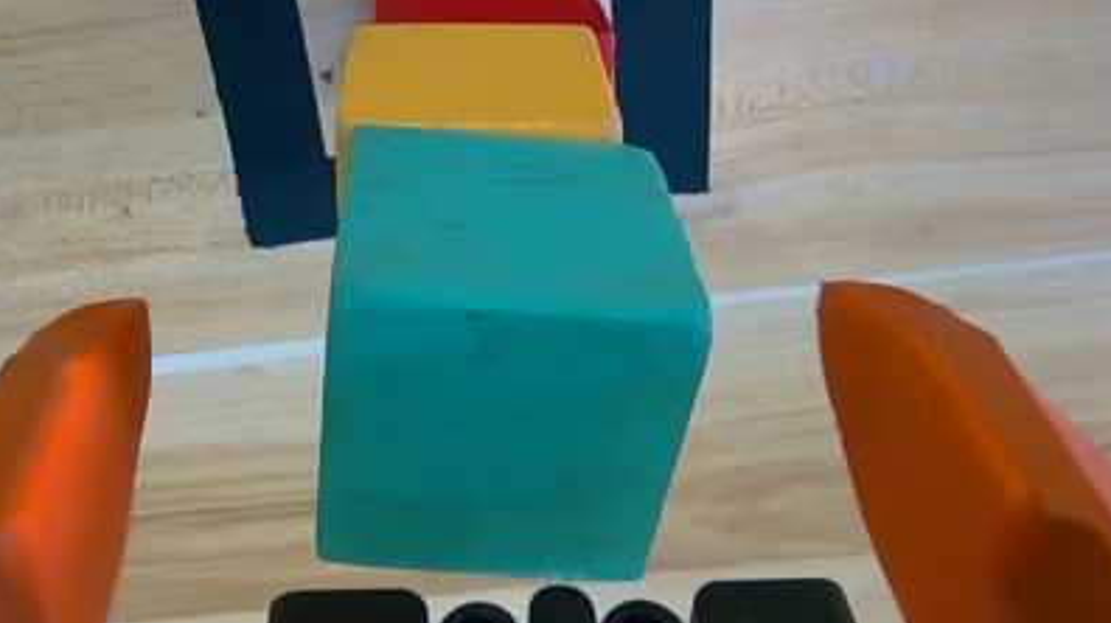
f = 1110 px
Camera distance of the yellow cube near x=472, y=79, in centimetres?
16.1 centimetres
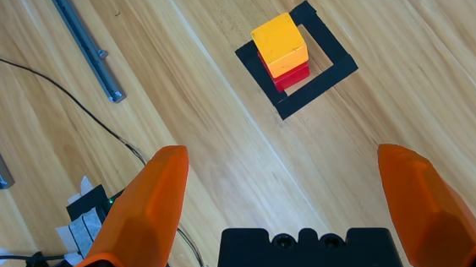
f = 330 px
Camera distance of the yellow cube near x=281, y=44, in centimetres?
30.2 centimetres
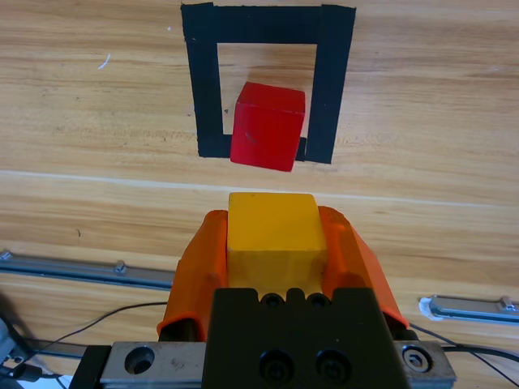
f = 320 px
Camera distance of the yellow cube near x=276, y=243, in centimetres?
12.2 centimetres
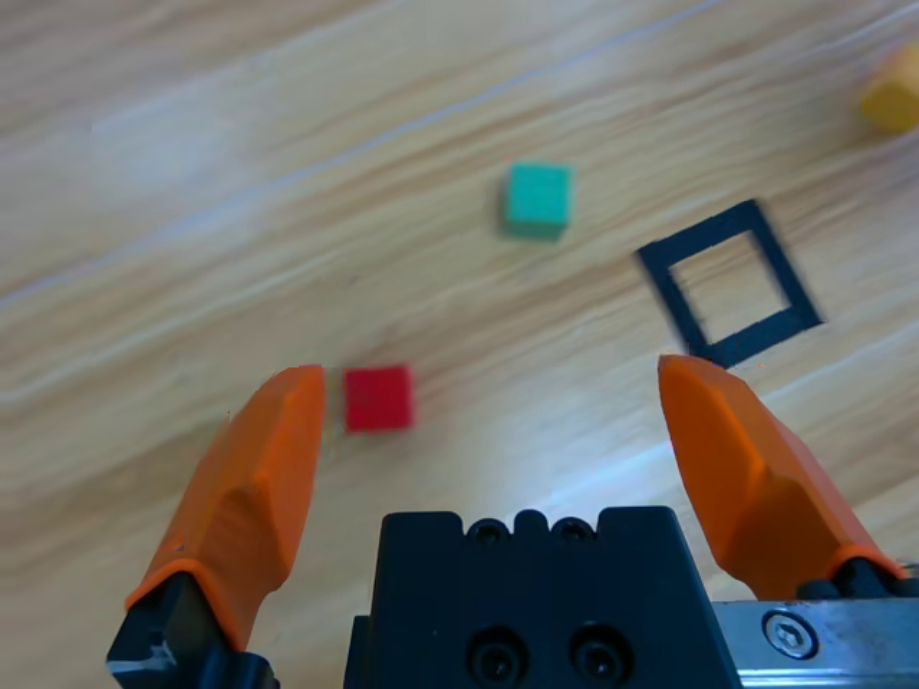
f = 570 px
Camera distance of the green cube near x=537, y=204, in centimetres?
36.6 centimetres
